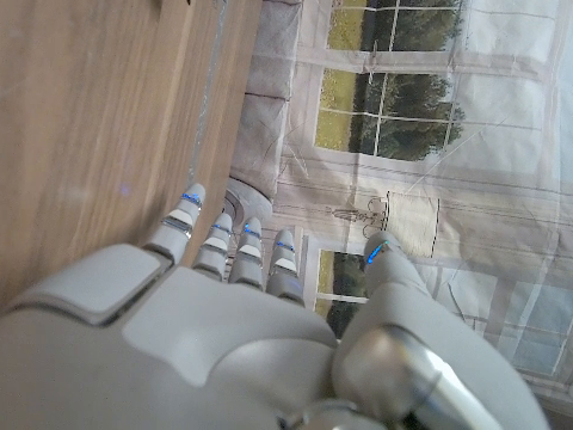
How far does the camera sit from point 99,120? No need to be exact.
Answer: Measured from the camera, point 99,120 is 108 mm away.
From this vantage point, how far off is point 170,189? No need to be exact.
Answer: Point 170,189 sits 204 mm from the camera.
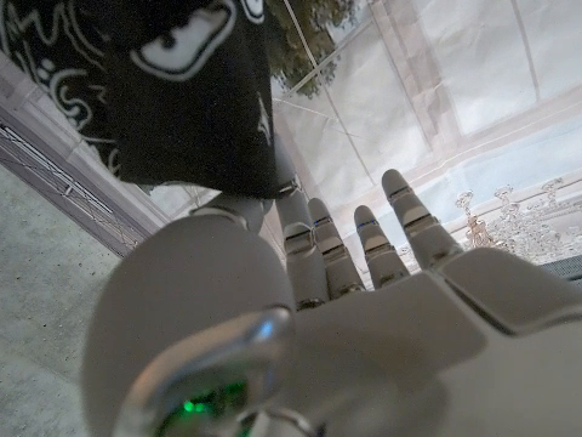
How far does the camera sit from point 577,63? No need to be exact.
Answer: Measured from the camera, point 577,63 is 249 mm away.
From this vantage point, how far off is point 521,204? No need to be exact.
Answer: Point 521,204 sits 372 mm from the camera.
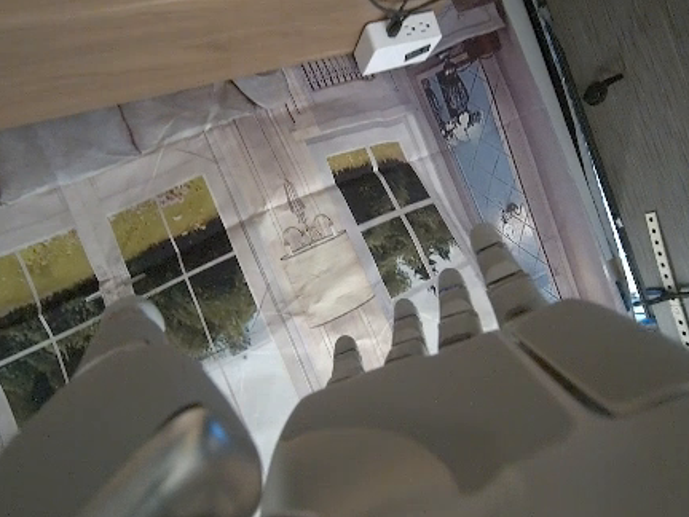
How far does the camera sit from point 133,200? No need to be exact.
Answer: Measured from the camera, point 133,200 is 540 mm away.
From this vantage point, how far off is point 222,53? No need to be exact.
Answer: Point 222,53 sits 539 mm from the camera.
